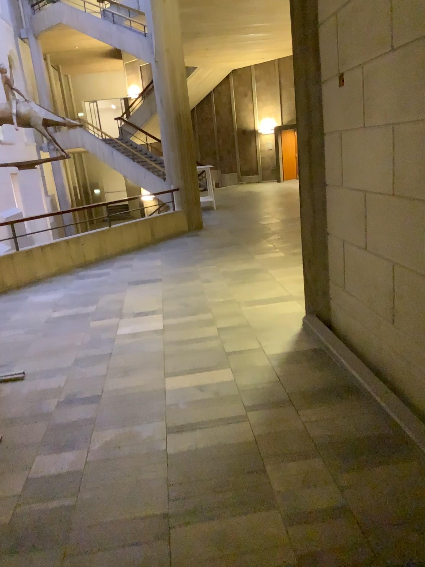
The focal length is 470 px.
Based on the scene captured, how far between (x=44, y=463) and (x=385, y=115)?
2.73 m

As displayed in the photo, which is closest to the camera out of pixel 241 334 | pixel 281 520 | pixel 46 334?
pixel 281 520

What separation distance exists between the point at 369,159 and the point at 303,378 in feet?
4.99

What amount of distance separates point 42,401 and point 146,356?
35.6 inches

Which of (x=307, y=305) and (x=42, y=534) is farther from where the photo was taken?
(x=307, y=305)

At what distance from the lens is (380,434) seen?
8.44 ft

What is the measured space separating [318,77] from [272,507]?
305cm

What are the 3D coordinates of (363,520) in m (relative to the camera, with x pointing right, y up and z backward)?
(0.65, -1.04, -2.01)

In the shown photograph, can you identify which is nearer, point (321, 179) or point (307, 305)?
point (321, 179)

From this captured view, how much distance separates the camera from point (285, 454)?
98.0 inches

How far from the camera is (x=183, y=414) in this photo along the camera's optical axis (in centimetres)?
298

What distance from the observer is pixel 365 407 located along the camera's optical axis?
9.33 feet

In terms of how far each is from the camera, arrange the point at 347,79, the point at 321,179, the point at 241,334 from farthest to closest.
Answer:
the point at 241,334 > the point at 321,179 > the point at 347,79

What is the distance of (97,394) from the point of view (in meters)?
3.34

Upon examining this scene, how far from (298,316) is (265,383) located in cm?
136

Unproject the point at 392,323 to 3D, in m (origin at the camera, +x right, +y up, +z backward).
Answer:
(1.13, -0.29, -2.95)

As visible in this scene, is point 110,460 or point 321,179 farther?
point 321,179

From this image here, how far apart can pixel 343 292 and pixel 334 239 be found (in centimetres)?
43

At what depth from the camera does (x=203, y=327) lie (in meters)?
4.41

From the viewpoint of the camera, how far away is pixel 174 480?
7.80 feet

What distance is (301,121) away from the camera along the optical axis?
3.84 meters

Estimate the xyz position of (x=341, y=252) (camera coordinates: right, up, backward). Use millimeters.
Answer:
(1012, 194, -3680)

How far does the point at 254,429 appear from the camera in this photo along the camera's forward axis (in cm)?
273
